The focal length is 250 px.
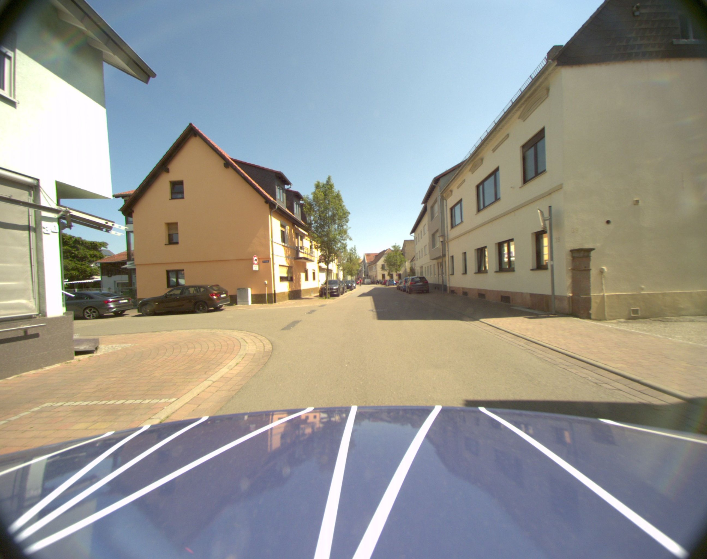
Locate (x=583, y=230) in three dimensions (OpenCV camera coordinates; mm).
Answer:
(7309, -1642, 7938)

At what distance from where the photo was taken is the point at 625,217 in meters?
7.84

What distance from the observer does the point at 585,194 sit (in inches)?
311

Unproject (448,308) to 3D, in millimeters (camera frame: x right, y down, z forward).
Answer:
(3398, 958, 8972)

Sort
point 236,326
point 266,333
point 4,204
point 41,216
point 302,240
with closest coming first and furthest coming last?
point 4,204
point 41,216
point 266,333
point 236,326
point 302,240

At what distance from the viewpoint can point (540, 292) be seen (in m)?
9.39

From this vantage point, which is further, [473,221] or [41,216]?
[473,221]

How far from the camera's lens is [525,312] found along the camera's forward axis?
732 centimetres

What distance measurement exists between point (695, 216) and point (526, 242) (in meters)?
4.37

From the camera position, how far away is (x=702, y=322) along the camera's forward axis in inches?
211

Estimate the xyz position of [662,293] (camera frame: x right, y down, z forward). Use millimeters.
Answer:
(9685, 339, 7826)

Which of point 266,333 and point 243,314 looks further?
point 243,314

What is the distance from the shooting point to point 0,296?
421 centimetres

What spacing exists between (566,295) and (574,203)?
2.96 m

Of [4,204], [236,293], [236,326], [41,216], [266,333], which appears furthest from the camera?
[236,293]

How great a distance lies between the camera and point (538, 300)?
30.8ft

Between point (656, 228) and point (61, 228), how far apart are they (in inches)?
632

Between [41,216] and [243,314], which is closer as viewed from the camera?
[41,216]

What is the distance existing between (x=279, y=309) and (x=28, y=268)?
31.9ft

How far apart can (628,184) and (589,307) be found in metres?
4.11

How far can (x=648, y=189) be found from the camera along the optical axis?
779 cm

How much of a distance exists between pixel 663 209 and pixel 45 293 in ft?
52.7

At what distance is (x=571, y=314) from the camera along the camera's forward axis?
21.4 feet
